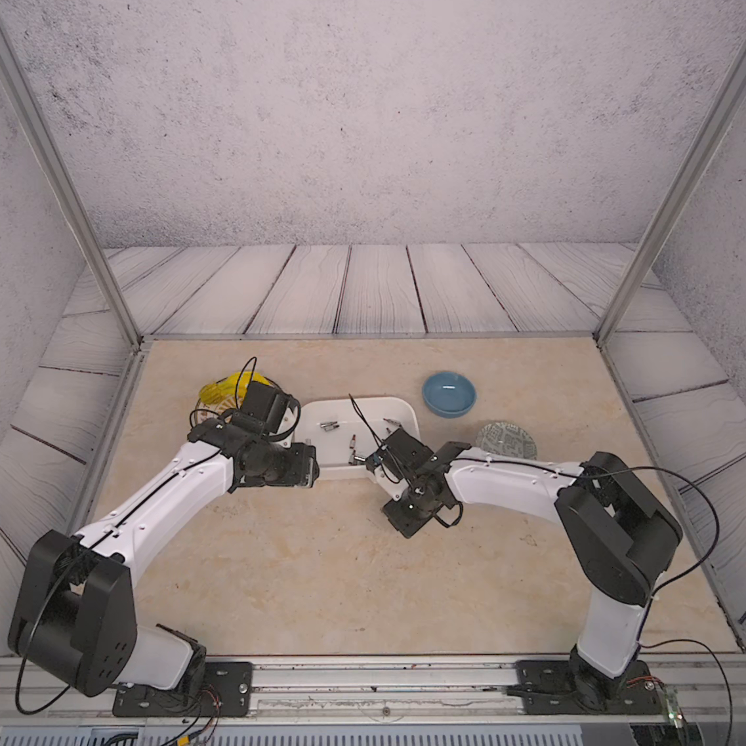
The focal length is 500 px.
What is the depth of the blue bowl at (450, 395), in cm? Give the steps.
Endpoints: (423, 395), (476, 395)
Physical span ≈ 11.5 cm
Span in pixels = 476 - 423 = 53 px
Distance from the camera = focal length * physical span / span in pixels = 500 * 11.5 / 53 = 108.5 cm
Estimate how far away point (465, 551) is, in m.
0.887
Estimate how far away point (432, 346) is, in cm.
122.4
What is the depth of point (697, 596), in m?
0.840
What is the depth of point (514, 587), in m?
0.845
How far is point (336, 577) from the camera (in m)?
0.862
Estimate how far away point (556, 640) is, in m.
0.793
